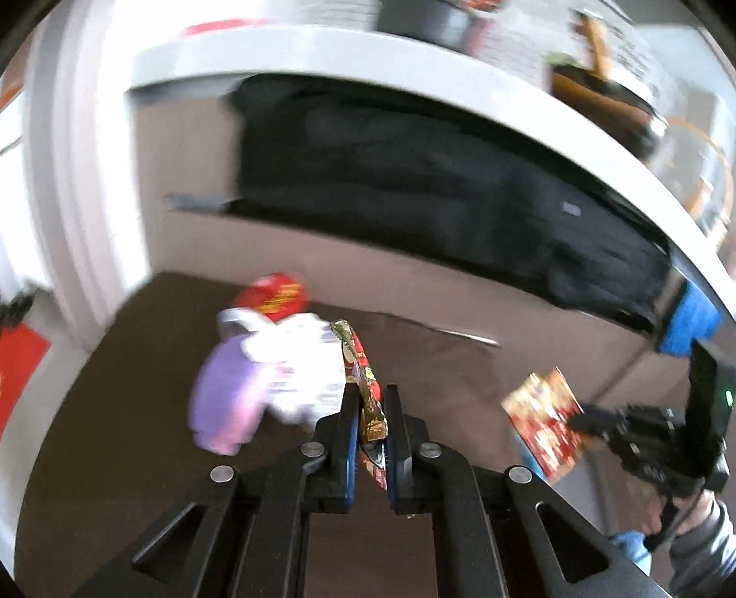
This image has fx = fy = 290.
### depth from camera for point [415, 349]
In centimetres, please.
36.4

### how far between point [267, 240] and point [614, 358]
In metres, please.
0.633

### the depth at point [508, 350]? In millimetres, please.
421

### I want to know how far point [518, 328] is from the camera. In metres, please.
0.394

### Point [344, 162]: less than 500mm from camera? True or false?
true

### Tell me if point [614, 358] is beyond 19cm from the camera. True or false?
true

